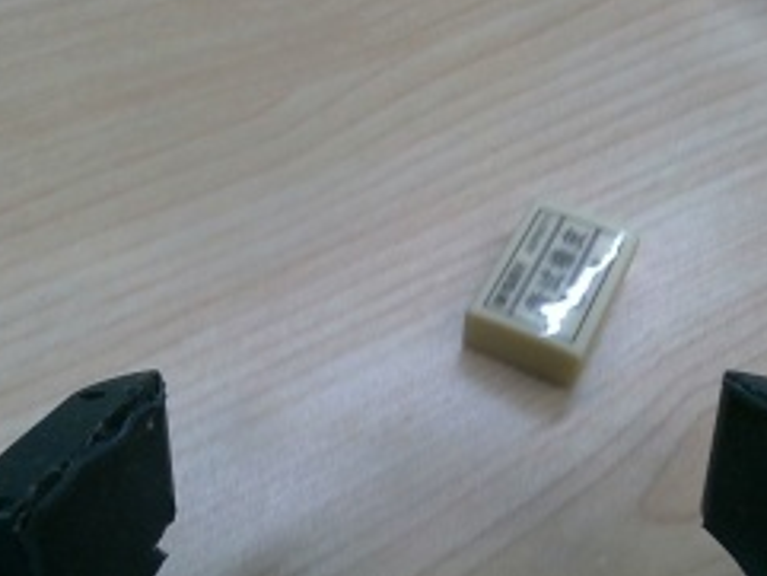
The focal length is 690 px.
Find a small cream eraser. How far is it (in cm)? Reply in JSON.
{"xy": [552, 288], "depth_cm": 12.8}
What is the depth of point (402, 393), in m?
0.133
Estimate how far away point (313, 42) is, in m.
0.187
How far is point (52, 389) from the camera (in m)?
0.135
